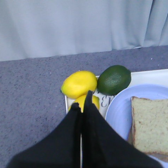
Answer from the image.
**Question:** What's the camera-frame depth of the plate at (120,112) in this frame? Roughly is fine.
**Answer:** about 16 inches

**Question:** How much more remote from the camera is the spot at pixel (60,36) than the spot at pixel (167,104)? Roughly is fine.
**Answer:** about 3 inches

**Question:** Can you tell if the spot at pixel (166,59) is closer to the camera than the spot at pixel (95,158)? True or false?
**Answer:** false

